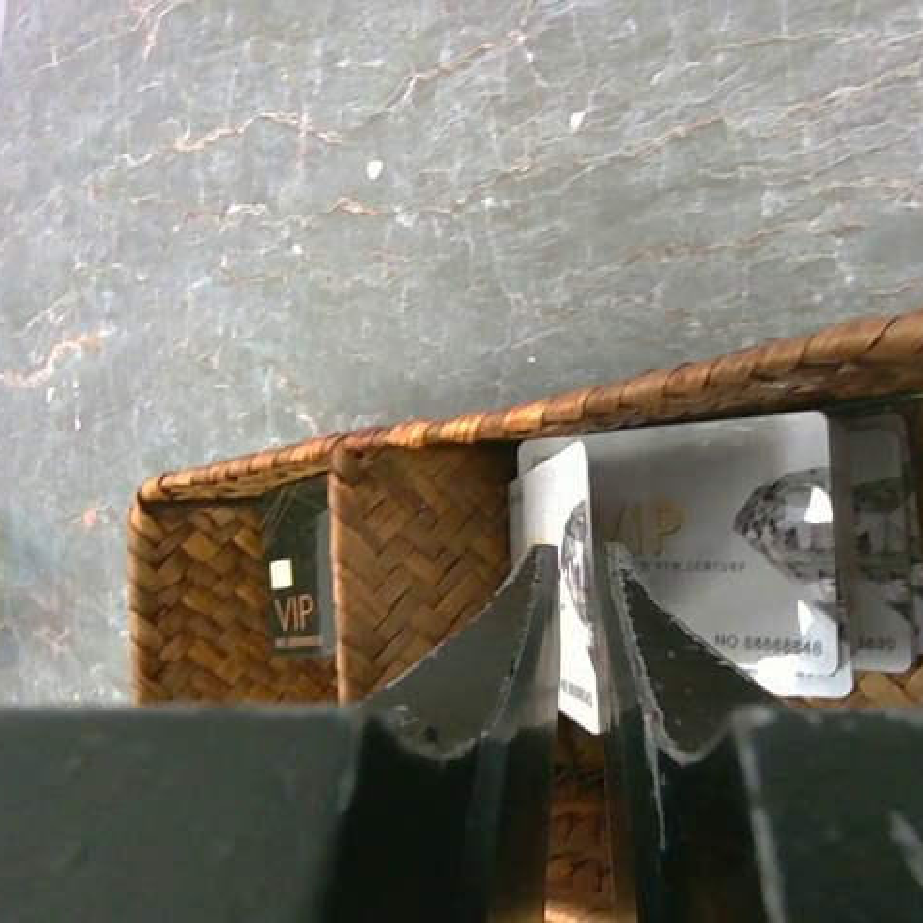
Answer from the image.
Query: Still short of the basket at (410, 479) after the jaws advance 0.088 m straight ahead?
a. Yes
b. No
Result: b. No
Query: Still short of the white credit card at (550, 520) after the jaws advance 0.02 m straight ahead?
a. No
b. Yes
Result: b. Yes
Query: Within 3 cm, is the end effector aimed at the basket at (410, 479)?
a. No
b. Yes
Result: a. No
